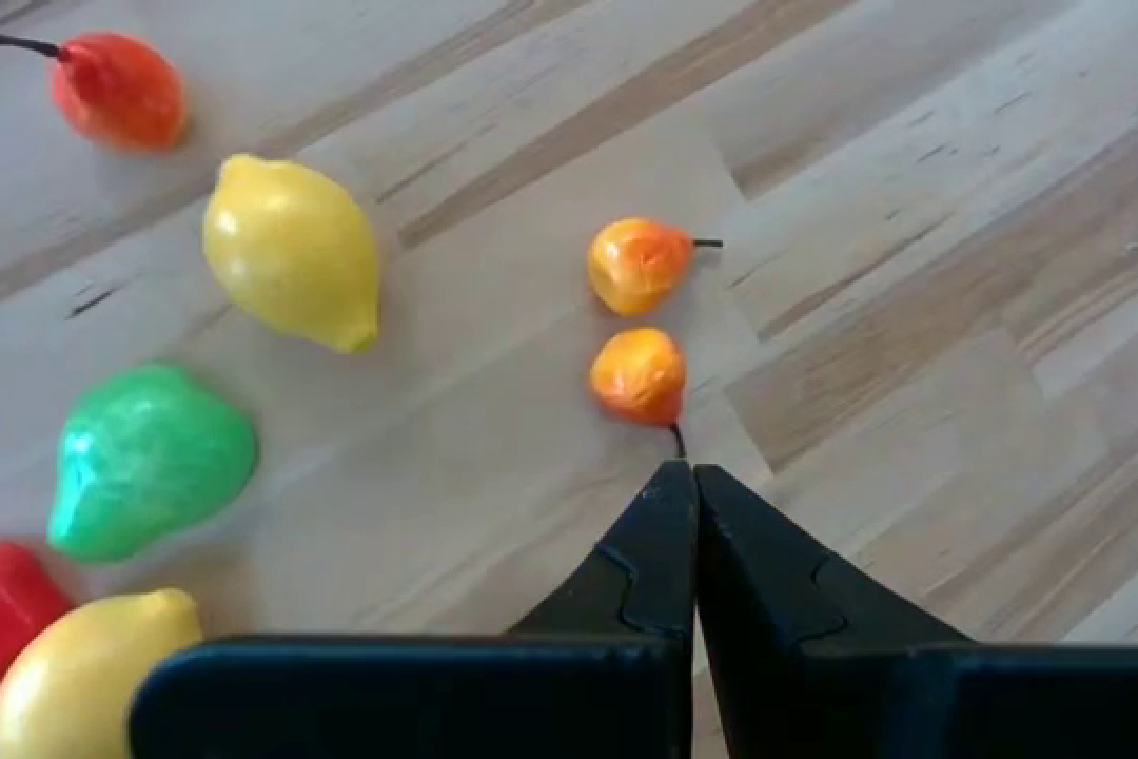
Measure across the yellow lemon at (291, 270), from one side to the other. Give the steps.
Physical span ≈ 4.5 cm
Opposite edges: (273, 328), (322, 174)
Span in the image = √((322 - 273)² + (328 - 174)²) = 162 px
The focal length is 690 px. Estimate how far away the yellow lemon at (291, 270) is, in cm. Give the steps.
Distance = focal length × physical span / span in the image = 690 × 4.5 / 162 = 19.2 cm
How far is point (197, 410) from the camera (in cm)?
19.7
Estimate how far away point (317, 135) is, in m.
0.214
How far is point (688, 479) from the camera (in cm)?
9.8
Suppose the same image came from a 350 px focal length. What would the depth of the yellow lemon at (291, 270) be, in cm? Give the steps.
Distance = focal length × physical span / span in the image = 350 × 4.5 / 162 = 9.7 cm
